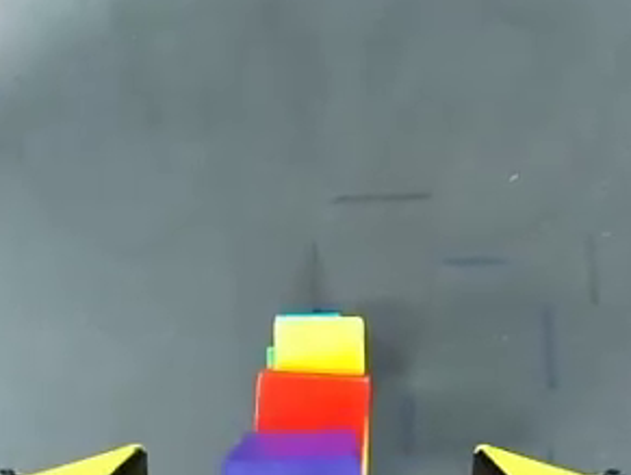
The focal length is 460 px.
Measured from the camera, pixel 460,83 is 26cm away.
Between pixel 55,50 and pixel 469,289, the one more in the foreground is pixel 469,289.
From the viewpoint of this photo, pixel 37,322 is 25cm away.
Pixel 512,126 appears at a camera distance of 25cm.
